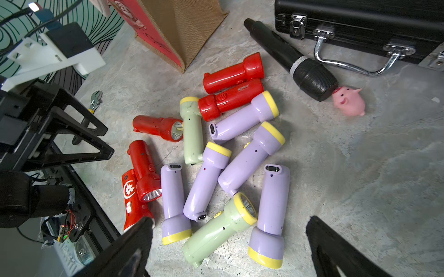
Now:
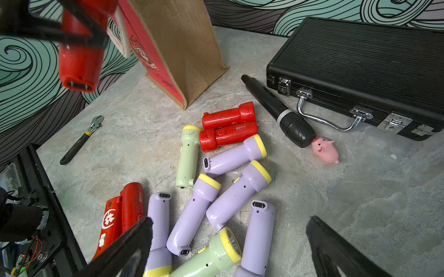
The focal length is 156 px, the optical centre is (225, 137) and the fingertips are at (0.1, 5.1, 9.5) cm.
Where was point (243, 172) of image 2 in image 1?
[254, 136]
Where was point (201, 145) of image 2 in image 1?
[202, 115]
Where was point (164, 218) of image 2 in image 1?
[178, 187]
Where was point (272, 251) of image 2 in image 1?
[288, 211]
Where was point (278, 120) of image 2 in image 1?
[291, 72]
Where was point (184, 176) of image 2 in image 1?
[192, 152]
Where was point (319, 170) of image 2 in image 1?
[341, 125]
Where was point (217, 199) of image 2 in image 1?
[229, 166]
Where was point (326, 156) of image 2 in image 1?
[350, 108]
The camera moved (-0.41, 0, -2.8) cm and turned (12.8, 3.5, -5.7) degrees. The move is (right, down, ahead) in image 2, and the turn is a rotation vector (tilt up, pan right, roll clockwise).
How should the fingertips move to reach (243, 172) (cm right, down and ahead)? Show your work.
Same point in image 1: (254, 136)
Lens distortion: small
With the camera's turn undone = (254, 136) rotated by (-12.8, -3.5, 5.7) degrees = (243, 174)
Disparity in y = 174 − 172 = 2 px, too small to triangulate
Depth by eye ≈ 27.4 cm
Right of the camera ≈ 3.2 cm
Down from the camera ≈ 5.8 cm
From the fingertips = (right, down, depth) − fingertips = (3.2, 5.8, 27.4) − (0.1, 5.1, 9.5) = (3.1, 0.7, 17.9) cm
If I closed now, would that point be between the fingertips? no
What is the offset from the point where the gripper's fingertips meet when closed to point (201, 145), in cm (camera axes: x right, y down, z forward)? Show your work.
Same point in image 1: (202, 115)
Lens distortion: small
With the camera's turn undone = (202, 115) rotated by (-12.8, -3.5, 5.7) degrees = (193, 147)
Disparity in x = 193 − 201 = -8 px, too small to triangulate
Depth by eye ≈ 32.9 cm
Right of the camera = (x − centre x) × depth ÷ focal length = (201 − 225) × 32.9 ÷ 156 = -5.1 cm
Down from the camera = (y − centre y) × depth ÷ focal length = (145 − 137) × 32.9 ÷ 156 = 1.7 cm
From the fingertips = (right, down, depth) − fingertips = (-5.1, 1.7, 32.9) − (0.1, 5.1, 9.5) = (-5.2, -3.4, 23.4) cm
If I closed now, would that point be between the fingertips? no
